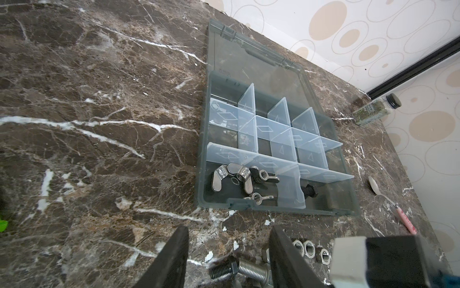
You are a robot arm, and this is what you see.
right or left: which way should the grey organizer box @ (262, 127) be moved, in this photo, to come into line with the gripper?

Left

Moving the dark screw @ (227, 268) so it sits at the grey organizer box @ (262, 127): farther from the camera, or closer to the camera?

Farther

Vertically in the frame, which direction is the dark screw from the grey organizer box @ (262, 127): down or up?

Down

